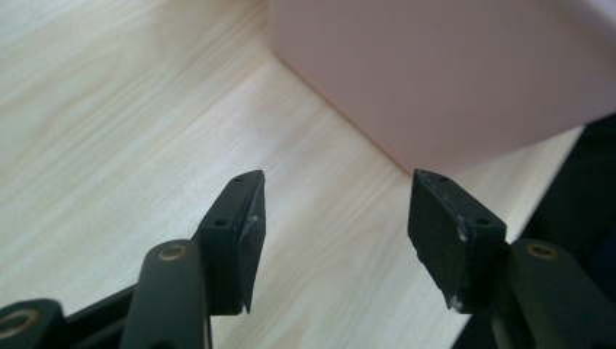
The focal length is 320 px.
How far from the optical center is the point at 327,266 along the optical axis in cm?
17.6

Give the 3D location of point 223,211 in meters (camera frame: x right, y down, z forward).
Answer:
(-0.021, 0.009, 0.079)

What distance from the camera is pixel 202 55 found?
19.5 cm

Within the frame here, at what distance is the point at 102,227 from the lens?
0.160 m

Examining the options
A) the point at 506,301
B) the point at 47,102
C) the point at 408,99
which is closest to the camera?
the point at 506,301

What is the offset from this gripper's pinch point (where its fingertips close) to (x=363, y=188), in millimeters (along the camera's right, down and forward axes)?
(24, 1, 79)

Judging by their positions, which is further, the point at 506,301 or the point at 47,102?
the point at 47,102

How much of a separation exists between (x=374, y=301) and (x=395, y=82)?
118 millimetres

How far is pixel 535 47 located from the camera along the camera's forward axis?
93 mm

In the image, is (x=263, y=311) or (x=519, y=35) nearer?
(x=519, y=35)

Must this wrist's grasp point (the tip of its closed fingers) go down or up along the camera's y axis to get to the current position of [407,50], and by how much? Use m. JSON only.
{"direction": "up", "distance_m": 0.058}

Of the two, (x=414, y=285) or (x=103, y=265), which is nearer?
(x=103, y=265)

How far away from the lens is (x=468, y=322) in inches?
7.29

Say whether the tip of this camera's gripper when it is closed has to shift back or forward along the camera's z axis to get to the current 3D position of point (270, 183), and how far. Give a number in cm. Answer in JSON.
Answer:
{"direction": "forward", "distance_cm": 6.9}

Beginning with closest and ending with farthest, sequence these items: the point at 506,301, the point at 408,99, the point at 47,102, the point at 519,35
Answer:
the point at 506,301
the point at 519,35
the point at 408,99
the point at 47,102

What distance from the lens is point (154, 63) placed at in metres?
0.188

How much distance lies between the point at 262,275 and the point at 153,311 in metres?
0.119

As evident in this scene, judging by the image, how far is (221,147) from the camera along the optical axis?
7.18 inches

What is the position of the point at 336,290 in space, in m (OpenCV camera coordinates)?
(0.015, 0.063, 0.174)

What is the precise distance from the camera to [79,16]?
18.6cm

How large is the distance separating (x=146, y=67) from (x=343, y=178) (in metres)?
0.135

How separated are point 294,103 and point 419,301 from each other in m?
0.139

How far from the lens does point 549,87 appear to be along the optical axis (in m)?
0.100

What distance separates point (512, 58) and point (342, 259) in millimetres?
124

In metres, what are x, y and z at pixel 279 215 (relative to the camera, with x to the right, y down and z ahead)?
(-0.016, 0.023, 0.178)

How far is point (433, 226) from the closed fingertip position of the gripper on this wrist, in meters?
0.037

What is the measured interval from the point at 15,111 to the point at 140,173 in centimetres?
7.3
